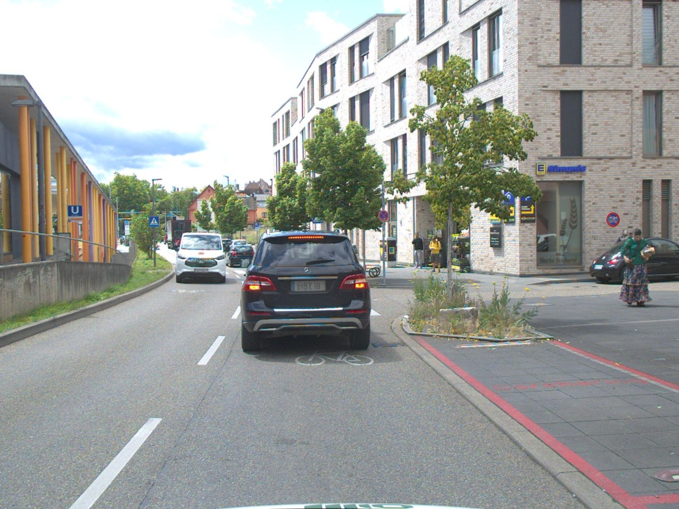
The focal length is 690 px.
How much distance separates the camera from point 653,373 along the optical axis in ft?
25.0

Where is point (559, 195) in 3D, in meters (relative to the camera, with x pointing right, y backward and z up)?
(8.69, -27.31, 2.22)

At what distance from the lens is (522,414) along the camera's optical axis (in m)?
6.11

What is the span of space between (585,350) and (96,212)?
52.3 m

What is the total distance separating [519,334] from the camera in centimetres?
1072

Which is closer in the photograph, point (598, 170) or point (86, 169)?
point (598, 170)

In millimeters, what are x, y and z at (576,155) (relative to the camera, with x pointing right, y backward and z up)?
(9207, -26887, 3687)

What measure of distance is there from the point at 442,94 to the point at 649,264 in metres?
5.72

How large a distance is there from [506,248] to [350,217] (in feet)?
21.7

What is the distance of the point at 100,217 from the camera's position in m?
62.6

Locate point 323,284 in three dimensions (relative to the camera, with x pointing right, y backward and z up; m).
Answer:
(-0.22, -9.37, -0.40)

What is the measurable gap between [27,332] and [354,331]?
17.3ft

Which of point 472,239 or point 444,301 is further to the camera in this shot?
point 472,239

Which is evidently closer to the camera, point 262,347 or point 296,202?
point 262,347

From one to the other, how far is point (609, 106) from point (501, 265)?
7257 millimetres

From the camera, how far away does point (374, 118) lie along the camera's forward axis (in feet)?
141

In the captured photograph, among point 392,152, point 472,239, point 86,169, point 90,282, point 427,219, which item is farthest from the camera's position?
point 86,169

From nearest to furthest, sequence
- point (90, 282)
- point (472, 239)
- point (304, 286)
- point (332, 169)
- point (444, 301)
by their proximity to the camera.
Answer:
point (304, 286), point (444, 301), point (90, 282), point (332, 169), point (472, 239)

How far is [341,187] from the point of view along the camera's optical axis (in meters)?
26.8

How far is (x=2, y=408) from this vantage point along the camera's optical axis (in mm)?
6339

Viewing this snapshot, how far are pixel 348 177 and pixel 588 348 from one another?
18.4 metres

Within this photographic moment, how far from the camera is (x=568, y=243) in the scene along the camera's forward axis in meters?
27.4

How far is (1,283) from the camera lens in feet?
40.7
